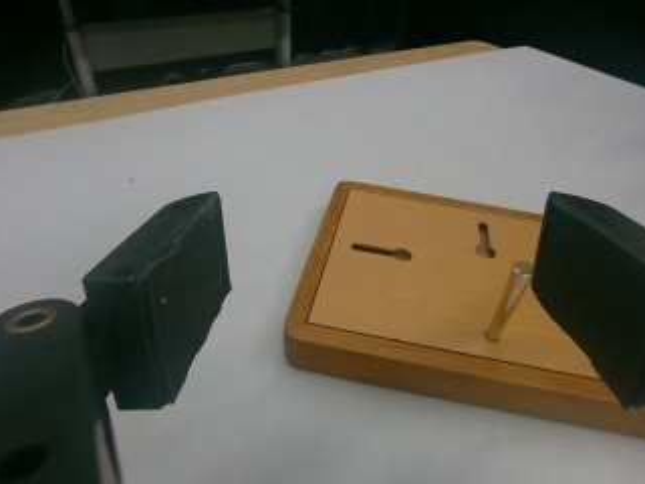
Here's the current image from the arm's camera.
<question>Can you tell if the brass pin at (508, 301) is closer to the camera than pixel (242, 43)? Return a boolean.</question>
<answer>true</answer>
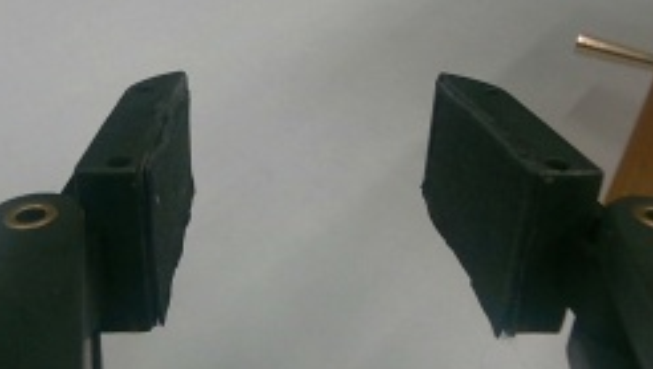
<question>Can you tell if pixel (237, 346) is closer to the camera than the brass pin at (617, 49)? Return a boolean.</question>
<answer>true</answer>
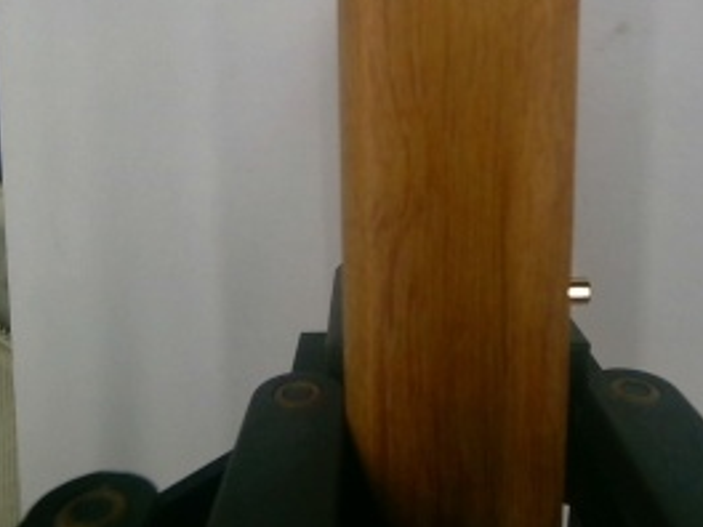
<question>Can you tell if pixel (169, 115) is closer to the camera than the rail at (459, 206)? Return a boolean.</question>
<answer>false</answer>
